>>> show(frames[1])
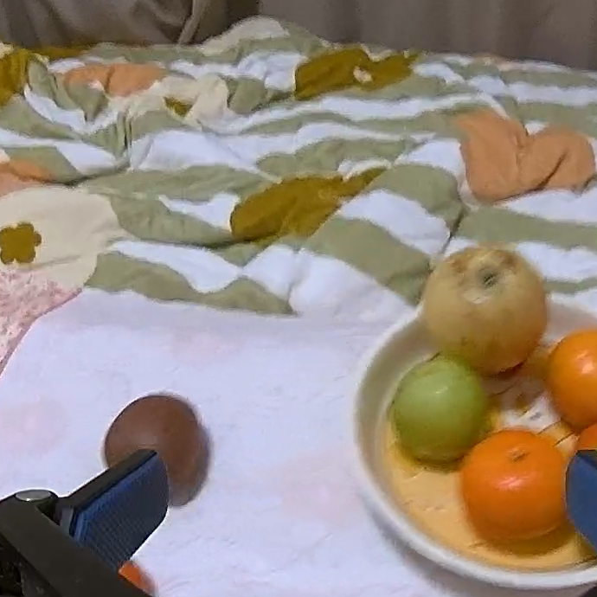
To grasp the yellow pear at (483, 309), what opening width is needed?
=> 7.1 cm
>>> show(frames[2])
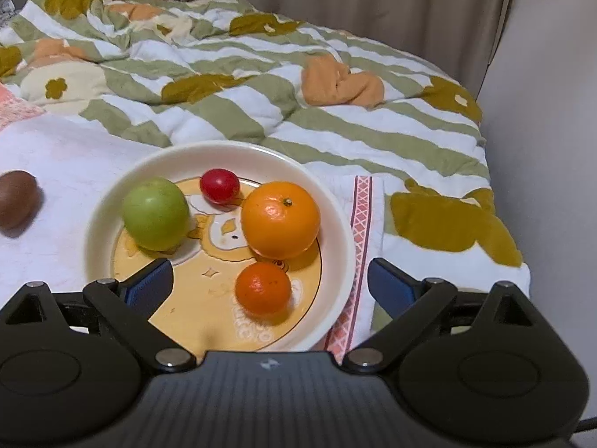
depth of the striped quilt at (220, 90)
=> 68.5 cm
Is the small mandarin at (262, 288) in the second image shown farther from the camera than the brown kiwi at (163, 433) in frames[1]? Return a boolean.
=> False
